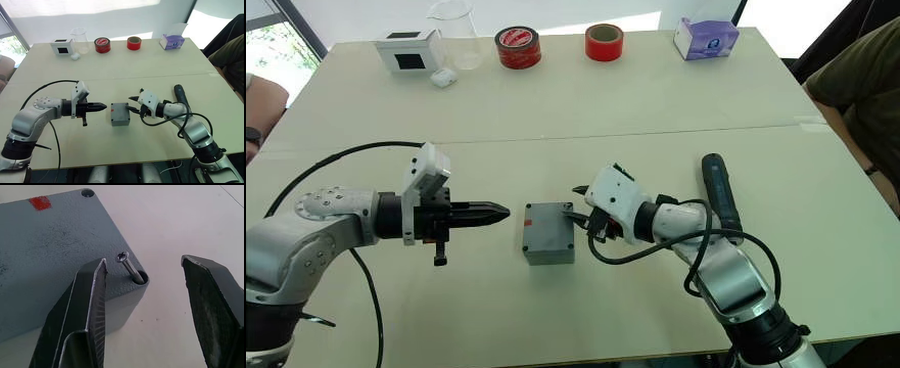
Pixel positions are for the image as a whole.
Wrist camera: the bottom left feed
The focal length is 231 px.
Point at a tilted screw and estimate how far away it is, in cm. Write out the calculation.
Pixel: (129, 266)
Opposite edges: (120, 253), (137, 284)
Size in pixels = √((137 − 120)² + (284 − 253)²) = 35 px
Physical size ≈ 1.7 cm
Depth = focal length × physical size / size in pixels = 231 × 1.7 / 35 = 11.2 cm
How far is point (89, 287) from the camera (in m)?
0.072
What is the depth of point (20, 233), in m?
0.121
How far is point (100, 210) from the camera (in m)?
0.140
